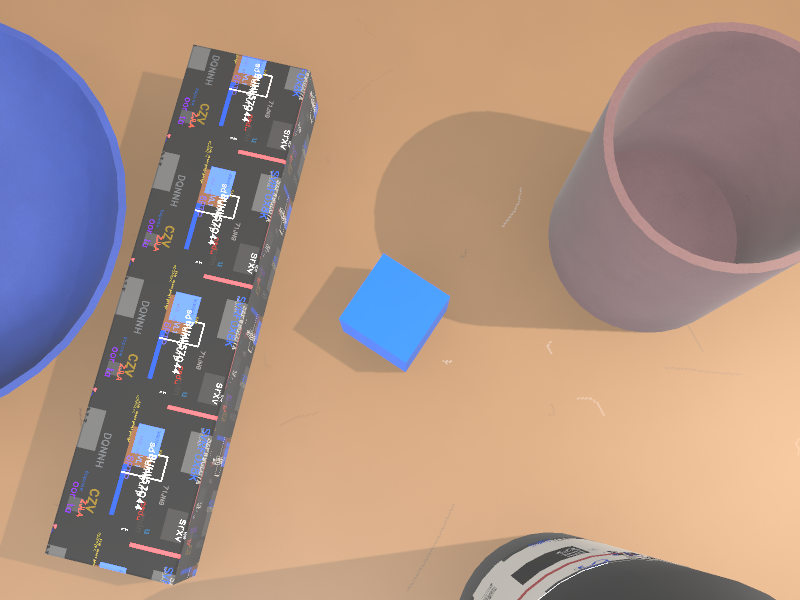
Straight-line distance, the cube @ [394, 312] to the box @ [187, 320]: 77 mm.
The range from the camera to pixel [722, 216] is 410 mm.
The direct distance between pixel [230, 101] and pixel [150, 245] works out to 64 mm.
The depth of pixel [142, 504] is 353 mm.
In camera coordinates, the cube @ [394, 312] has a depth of 375 mm.
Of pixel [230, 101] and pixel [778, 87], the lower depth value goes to pixel [778, 87].
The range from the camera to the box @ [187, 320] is 365 mm.
